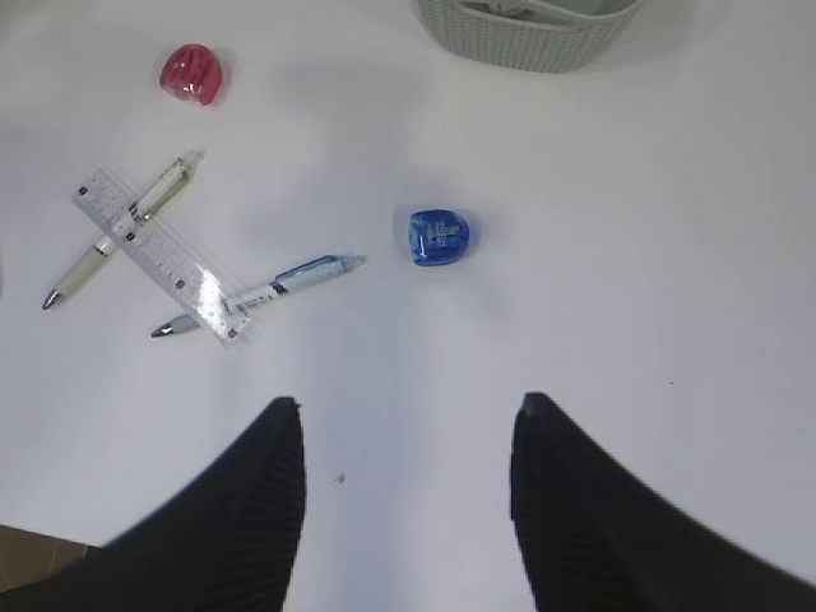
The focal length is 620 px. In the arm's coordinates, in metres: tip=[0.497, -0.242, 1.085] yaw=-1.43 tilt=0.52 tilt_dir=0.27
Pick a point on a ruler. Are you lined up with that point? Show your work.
Ruler: pixel (154, 247)
Going straight down, the gripper lands at: (429, 358)
Error right in the image ≈ -0.191 m
Error up in the image ≈ 0.079 m
Image right, in the arm's axes = (cos(yaw), sin(yaw)) = (cos(-1.43), sin(-1.43)) = (0.140, -0.990)
Image up, in the arm's axes = (-sin(yaw), cos(yaw)) = (0.990, 0.140)
Move = error right * image right + error up * image up = -0.191 * (0.140, -0.990) + 0.079 * (0.990, 0.140) = (0.051, 0.200) m
Goal = tip + move = (0.497, -0.242) + (0.051, 0.200) = (0.548, -0.042) m
Length of the move = sqrt(0.051^2 + 0.200^2) = 0.206 m
Lined up (within 0.02 m)? 0.206 >= 0.02, so no
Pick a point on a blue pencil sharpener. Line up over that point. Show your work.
Blue pencil sharpener: pixel (440, 235)
Going straight down, the gripper lands at: (429, 358)
Error right in the image ≈ 0.009 m
Error up in the image ≈ 0.082 m
Image right, in the arm's axes = (cos(yaw), sin(yaw)) = (cos(-1.43), sin(-1.43)) = (0.140, -0.990)
Image up, in the arm's axes = (-sin(yaw), cos(yaw)) = (0.990, 0.140)
Move = error right * image right + error up * image up = 0.009 * (0.140, -0.990) + 0.082 * (0.990, 0.140) = (0.082, 0.003) m
Goal = tip + move = (0.497, -0.242) + (0.082, 0.003) = (0.579, -0.239) m
Length of the move = sqrt(0.082^2 + 0.003^2) = 0.082 m
Lined up before the move (within 0.02 m)? 0.082 >= 0.02, so no
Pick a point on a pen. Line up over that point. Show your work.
Pen: pixel (329, 267)
Going straight down, the gripper lands at: (429, 358)
Error right in the image ≈ -0.068 m
Error up in the image ≈ 0.062 m
Image right, in the arm's axes = (cos(yaw), sin(yaw)) = (cos(-1.43), sin(-1.43)) = (0.140, -0.990)
Image up, in the arm's axes = (-sin(yaw), cos(yaw)) = (0.990, 0.140)
Move = error right * image right + error up * image up = -0.068 * (0.140, -0.990) + 0.062 * (0.990, 0.140) = (0.052, 0.076) m
Goal = tip + move = (0.497, -0.242) + (0.052, 0.076) = (0.549, -0.166) m
Length of the move = sqrt(0.052^2 + 0.076^2) = 0.092 m
Lined up before the move (within 0.02 m)? 0.092 >= 0.02, so no
